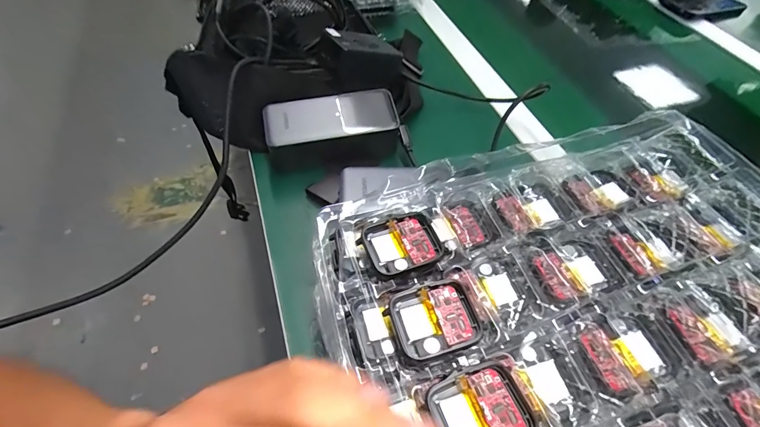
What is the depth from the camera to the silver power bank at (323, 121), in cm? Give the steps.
Edge pixels: (264, 127), (396, 108)
True span across the line of sight ~ 13.3 cm
Span in pixels = sqrt((396 - 264)**2 + (127 - 108)**2) = 133 px
Focal length ~ 380 px
Distance = focal length * true span / span in pixels = 380 * 13.3 / 133 = 38.0 cm
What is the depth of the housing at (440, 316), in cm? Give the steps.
Edge pixels: (392, 332), (471, 307)
True span across the line of sight ~ 4.4 cm
Span in pixels = sqrt((471 - 392)**2 + (332 - 307)**2) = 83 px
Distance = focal length * true span / span in pixels = 380 * 4.4 / 83 = 20.1 cm
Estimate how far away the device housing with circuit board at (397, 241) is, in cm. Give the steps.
Edge pixels: (367, 257), (434, 232)
True span across the line of sight ~ 4.3 cm
Span in pixels = sqrt((434 - 367)**2 + (257 - 232)**2) = 72 px
Distance = focal length * true span / span in pixels = 380 * 4.3 / 72 = 22.7 cm
